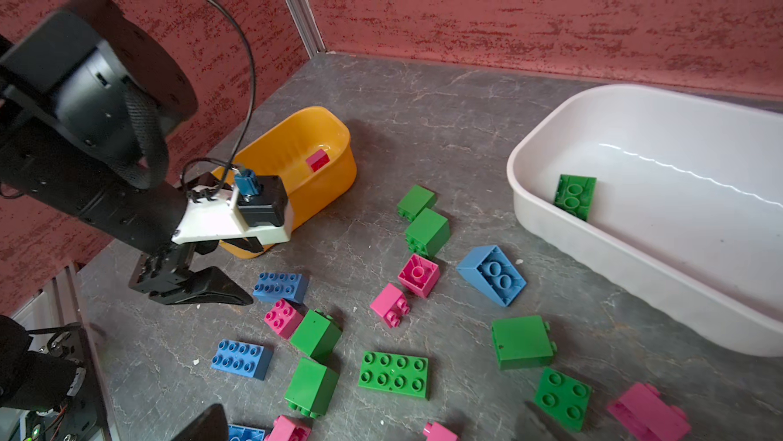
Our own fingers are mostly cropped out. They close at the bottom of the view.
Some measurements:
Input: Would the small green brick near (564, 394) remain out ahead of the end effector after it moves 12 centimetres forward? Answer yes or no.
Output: no
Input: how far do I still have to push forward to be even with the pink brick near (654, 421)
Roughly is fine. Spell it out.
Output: six centimetres
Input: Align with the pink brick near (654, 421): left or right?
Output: right
